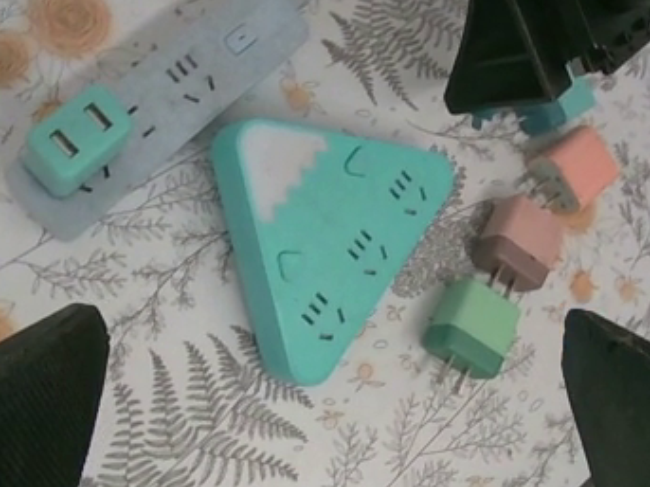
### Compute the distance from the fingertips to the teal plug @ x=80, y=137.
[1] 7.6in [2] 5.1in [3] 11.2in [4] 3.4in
1

